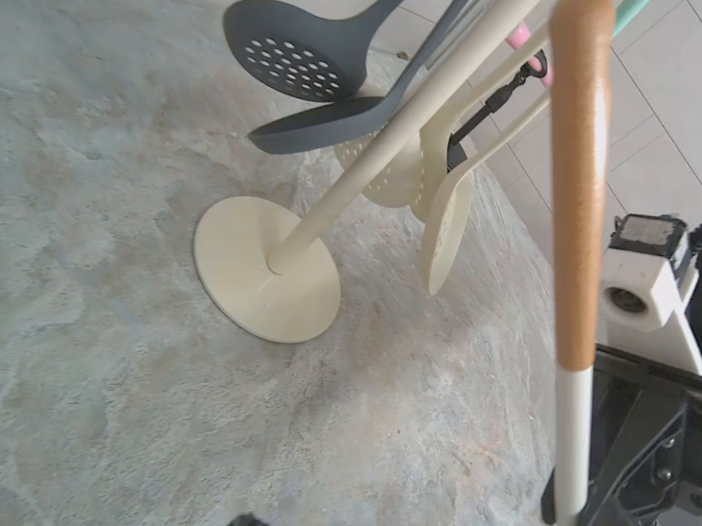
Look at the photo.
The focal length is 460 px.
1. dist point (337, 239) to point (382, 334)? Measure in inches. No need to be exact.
Looks like 4 inches.
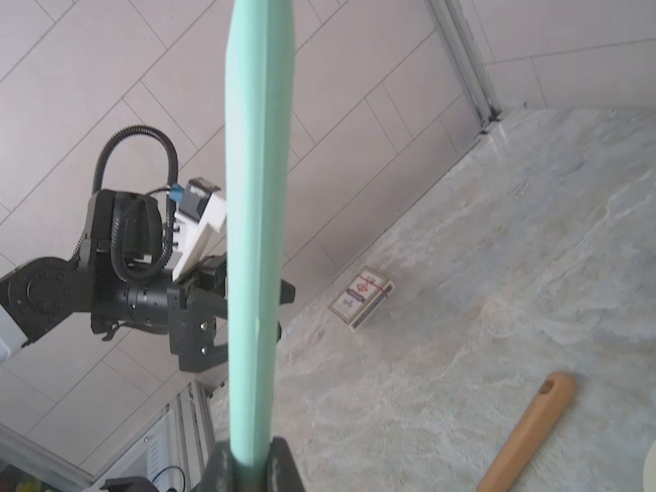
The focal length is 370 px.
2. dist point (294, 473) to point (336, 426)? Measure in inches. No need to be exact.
Looks like 17 inches.
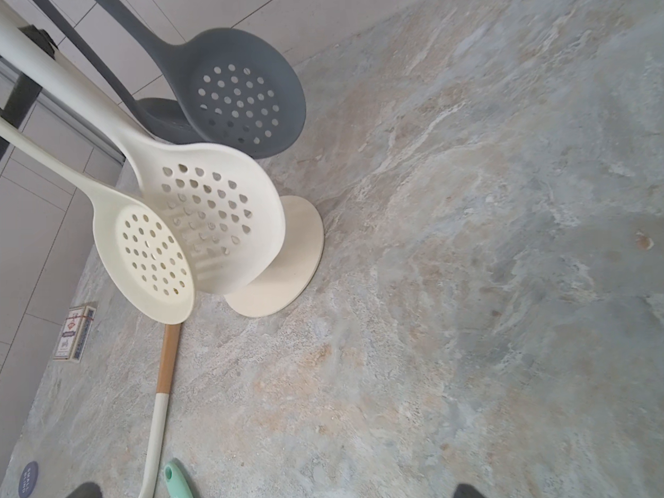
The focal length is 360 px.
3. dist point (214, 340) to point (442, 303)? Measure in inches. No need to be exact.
Looks like 10 inches.
